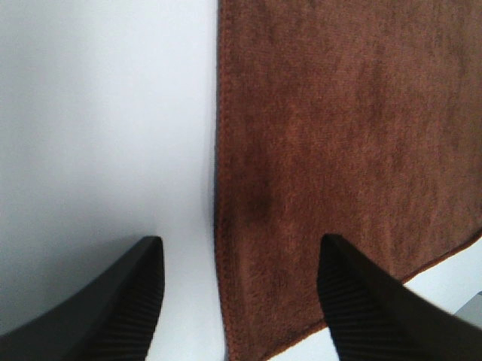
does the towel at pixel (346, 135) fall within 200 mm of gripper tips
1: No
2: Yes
2: Yes
